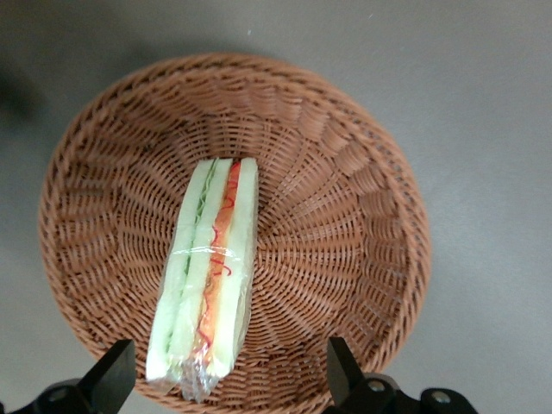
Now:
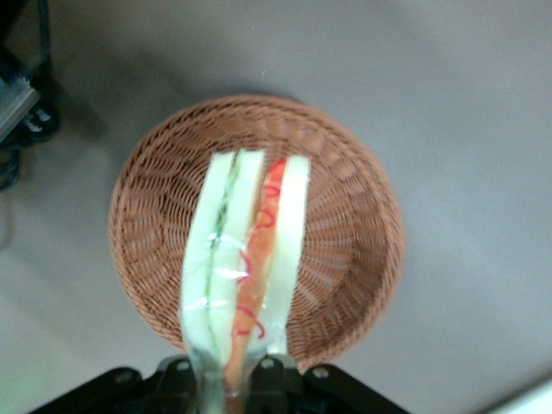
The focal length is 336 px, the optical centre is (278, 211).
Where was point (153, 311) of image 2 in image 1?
[99, 338]
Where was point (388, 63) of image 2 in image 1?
[413, 22]
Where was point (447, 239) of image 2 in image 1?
[478, 254]
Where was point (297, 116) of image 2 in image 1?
[292, 82]
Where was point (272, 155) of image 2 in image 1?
[258, 140]
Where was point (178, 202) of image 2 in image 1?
[135, 198]
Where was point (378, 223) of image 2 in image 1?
[396, 233]
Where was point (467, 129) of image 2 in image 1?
[513, 113]
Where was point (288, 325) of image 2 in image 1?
[273, 357]
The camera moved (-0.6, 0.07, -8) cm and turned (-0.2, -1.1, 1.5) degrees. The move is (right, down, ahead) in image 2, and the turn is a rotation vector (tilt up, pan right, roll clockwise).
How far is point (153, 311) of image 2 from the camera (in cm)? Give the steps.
In image 1: (99, 338)
Lens distortion: small
With the camera's turn undone = (99, 338) rotated by (0.2, 1.1, -1.5) degrees = (111, 340)
Disparity in x = 111 - 153 = -42 px
Pixels from centre = 111 - 278 = -167 px
Depth = (focal length * move right - pixels from centre * move ahead) / disparity = (336 * (-0.6) - (-167) * (-8)) / (-42) = (-201.6 - 1336) / (-42) = -1537.6 / (-42) = 36.6 cm
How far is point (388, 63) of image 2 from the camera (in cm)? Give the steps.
In image 1: (413, 22)
Lens distortion: small
With the camera's turn undone = (413, 22) rotated by (0.2, 1.1, -1.5) degrees = (416, 15)
Disparity in y = 15 - 63 = -48 px
Pixels from centre = 15 - 211 = -196 px
Depth = (focal length * move down - pixels from centre * move ahead) / disparity = (336 * 0.07 - (-196) * (-8)) / (-48) = (23.52 - 1568) / (-48) = -1544.48 / (-48) = 32.2 cm
